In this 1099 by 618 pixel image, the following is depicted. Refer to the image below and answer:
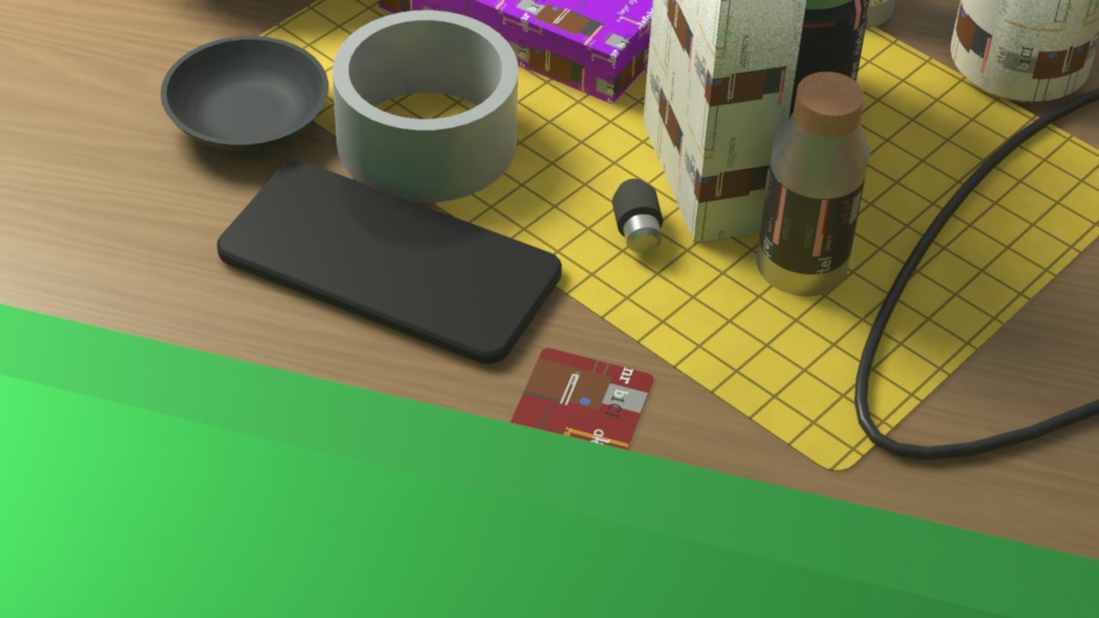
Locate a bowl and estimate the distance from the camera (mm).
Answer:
(245, 92), 1065 mm

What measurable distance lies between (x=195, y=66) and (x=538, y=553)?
0.659 meters

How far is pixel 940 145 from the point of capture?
1.058 m

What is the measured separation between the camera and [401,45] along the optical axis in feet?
3.442

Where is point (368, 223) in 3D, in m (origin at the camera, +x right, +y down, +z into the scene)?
(-0.088, -0.041, 0.995)

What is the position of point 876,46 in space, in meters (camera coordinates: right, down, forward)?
(0.177, -0.142, 1.112)

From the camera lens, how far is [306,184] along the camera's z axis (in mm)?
1013

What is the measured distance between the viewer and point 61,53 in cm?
109.0

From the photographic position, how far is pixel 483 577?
0.465 metres

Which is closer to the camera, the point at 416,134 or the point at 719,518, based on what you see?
the point at 719,518

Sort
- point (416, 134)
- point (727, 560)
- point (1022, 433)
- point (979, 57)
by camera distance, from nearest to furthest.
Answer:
point (727, 560)
point (1022, 433)
point (416, 134)
point (979, 57)

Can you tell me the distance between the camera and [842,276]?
3.229 ft

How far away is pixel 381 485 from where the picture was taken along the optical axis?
45.1 centimetres

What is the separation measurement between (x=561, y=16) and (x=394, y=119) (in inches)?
5.13

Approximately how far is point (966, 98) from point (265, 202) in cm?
37.3

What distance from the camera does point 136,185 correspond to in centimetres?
102.2

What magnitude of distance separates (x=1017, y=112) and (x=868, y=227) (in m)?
0.125

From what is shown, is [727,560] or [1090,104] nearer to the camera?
[727,560]
